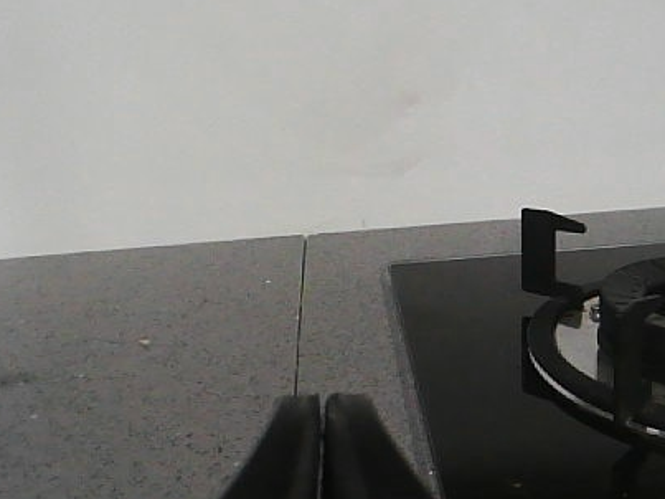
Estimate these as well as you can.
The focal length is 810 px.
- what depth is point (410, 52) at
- Point (410, 52) has a depth from the camera of 600 millimeters.
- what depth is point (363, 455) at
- Point (363, 455) has a depth from the camera of 96 millimeters.
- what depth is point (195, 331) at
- Point (195, 331) has a depth from the camera of 483 millimeters.
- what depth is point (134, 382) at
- Point (134, 382) has a depth from the camera of 425 millimeters.
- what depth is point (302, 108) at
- Point (302, 108) has a depth from the camera of 615 millimeters.
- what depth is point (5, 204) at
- Point (5, 204) has a depth from the camera of 640 millimeters.
